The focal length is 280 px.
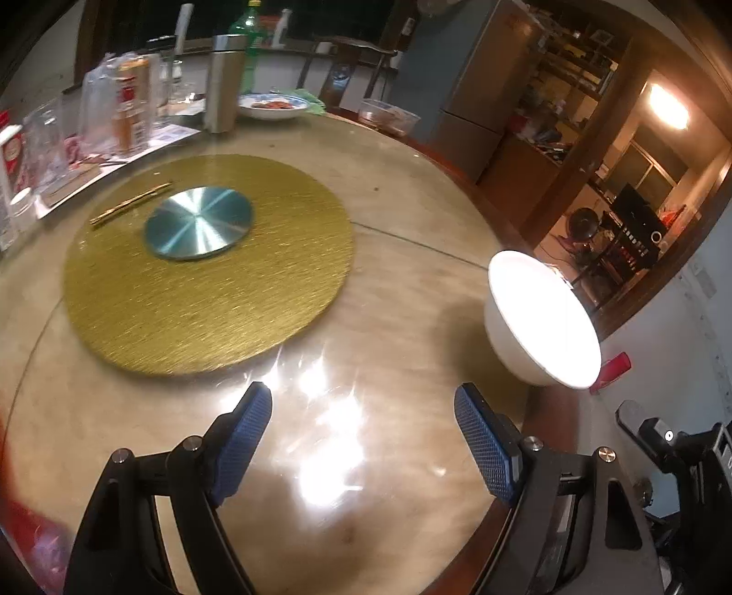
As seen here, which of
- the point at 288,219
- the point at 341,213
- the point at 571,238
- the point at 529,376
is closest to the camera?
the point at 529,376

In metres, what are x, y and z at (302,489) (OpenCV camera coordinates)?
(-0.040, 0.118, 0.155)

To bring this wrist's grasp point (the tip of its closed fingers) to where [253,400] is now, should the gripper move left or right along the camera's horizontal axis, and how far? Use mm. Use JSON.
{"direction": "left", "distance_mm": 40}

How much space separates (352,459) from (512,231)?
49.5 centimetres

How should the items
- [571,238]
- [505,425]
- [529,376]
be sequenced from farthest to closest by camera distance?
[571,238] → [529,376] → [505,425]

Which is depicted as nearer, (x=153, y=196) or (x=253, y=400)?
(x=253, y=400)

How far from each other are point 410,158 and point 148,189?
1.625ft

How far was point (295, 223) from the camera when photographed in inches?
10.78

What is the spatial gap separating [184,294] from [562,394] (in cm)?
41.3

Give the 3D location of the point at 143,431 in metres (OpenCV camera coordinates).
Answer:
(-0.153, 0.085, 0.138)

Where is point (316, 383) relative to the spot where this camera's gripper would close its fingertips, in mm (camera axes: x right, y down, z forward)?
(-34, 21, 74)

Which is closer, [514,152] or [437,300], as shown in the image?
[437,300]

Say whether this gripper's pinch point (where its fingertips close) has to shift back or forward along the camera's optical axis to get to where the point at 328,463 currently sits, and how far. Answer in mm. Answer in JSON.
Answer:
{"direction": "forward", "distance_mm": 41}

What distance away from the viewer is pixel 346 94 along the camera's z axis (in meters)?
1.09

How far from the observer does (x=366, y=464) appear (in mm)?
178

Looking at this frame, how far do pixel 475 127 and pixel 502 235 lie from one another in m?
1.23

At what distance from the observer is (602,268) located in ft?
7.27

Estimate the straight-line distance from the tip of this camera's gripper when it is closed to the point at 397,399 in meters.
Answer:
0.10

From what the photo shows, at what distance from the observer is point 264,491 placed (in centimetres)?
14.7

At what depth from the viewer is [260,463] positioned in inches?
6.20

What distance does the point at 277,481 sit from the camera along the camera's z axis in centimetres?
15.4

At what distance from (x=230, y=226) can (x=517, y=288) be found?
289 millimetres

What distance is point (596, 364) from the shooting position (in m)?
0.19

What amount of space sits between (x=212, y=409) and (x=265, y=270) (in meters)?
0.12

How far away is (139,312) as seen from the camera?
0.549 feet

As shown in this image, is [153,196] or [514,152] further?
[514,152]

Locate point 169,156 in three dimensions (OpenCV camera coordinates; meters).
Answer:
(-0.286, -0.227, 0.299)
